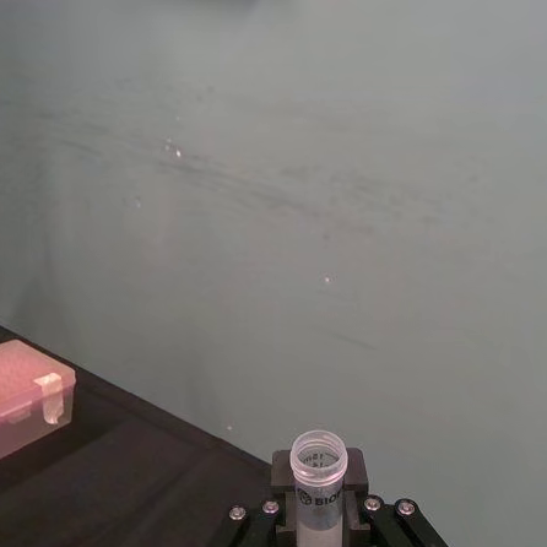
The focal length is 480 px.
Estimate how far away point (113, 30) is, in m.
0.800
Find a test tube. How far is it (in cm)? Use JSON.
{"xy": [318, 454], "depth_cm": 14.8}
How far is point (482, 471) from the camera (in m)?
0.727
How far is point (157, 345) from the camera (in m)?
0.938
